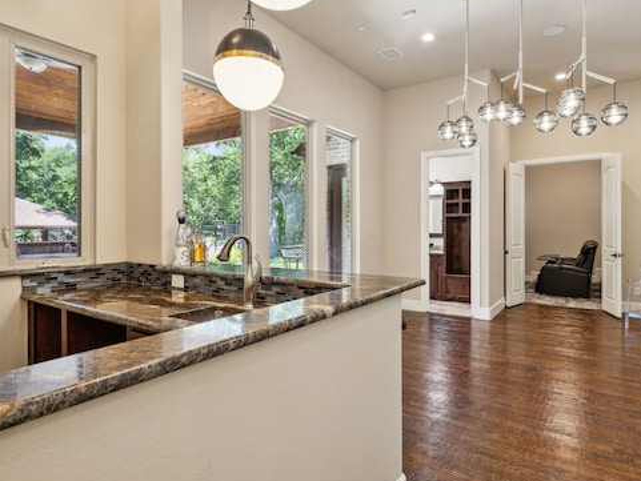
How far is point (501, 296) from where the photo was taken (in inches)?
240

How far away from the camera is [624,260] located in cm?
598

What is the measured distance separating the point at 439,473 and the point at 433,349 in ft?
7.00

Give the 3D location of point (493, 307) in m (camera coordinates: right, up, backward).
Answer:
(2.43, -0.93, -5.62)

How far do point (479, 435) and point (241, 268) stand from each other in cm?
177

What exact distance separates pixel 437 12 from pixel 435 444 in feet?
12.5

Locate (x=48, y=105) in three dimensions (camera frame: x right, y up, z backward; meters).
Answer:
(-1.75, 0.87, -2.64)

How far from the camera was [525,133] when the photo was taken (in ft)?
21.7

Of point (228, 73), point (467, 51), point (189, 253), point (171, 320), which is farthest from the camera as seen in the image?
point (467, 51)

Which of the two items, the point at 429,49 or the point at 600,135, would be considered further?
the point at 600,135

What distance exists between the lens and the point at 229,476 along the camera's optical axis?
3.50 ft

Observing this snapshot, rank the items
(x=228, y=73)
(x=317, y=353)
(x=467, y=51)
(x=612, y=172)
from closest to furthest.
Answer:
(x=317, y=353) < (x=228, y=73) < (x=467, y=51) < (x=612, y=172)

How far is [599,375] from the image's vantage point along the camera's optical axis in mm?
3401

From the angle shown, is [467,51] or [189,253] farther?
[467,51]

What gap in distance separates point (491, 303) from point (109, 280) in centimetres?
471

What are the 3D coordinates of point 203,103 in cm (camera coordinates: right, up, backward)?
(-101, 119, -349)

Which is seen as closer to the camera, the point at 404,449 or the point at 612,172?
the point at 404,449

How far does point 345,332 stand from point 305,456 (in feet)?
1.39

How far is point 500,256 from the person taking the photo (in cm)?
604

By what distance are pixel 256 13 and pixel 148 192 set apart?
219 cm

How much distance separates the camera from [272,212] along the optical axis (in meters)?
4.17

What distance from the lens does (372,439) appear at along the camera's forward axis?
169 cm

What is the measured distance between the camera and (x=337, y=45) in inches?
183
